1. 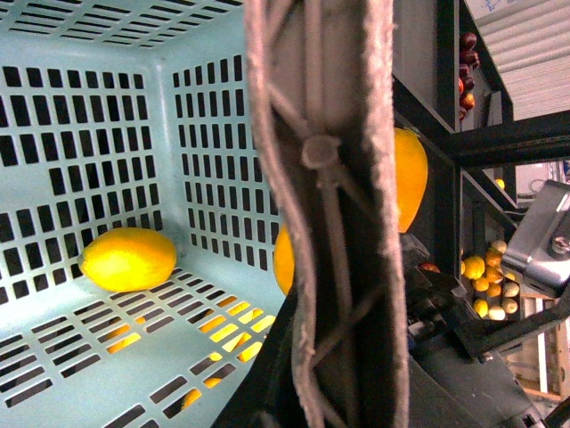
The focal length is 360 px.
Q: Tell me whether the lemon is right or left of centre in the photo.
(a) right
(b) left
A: (b) left
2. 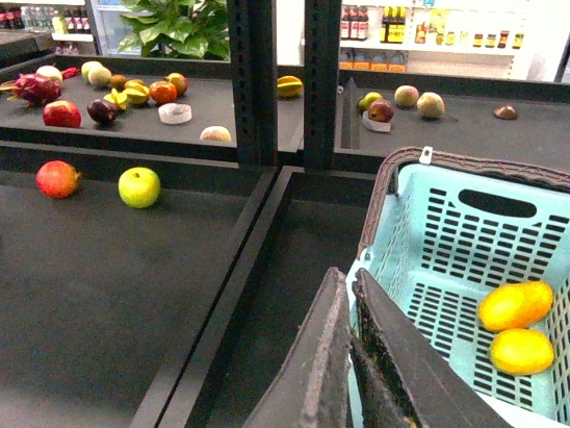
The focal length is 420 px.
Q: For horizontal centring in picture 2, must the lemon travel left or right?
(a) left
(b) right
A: (a) left
